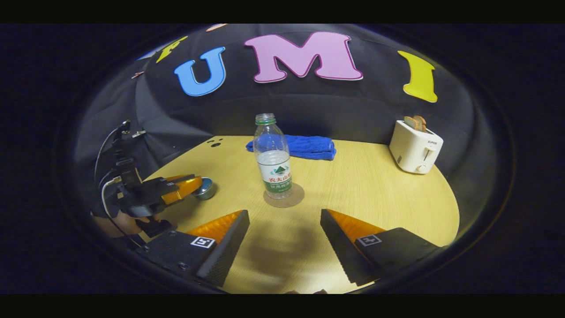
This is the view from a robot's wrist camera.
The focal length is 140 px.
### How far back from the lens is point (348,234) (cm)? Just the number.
8.5

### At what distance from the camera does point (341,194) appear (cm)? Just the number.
26.3

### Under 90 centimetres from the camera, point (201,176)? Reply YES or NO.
YES.

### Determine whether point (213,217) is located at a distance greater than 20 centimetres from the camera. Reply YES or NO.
YES.

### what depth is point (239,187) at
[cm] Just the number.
33.0

